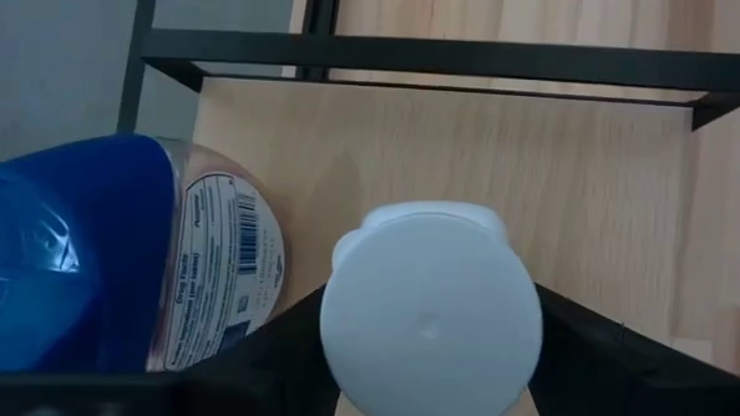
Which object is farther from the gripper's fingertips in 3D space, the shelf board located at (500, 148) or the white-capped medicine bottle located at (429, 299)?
shelf board
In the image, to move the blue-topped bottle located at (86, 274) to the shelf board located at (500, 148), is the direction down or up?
up
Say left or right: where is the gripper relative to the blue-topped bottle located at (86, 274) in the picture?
right
